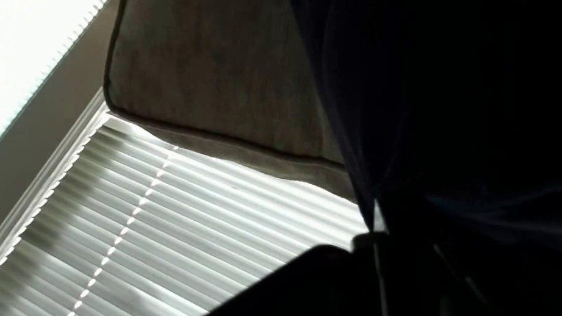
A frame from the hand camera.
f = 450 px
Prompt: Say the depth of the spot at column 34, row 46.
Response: approximately 105.8 cm

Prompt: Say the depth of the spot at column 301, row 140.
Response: approximately 41.4 cm

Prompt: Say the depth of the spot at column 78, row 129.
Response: approximately 89.0 cm

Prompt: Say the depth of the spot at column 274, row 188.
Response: approximately 75.9 cm

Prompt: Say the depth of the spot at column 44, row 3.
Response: approximately 111.4 cm

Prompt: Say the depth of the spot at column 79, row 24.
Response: approximately 104.8 cm

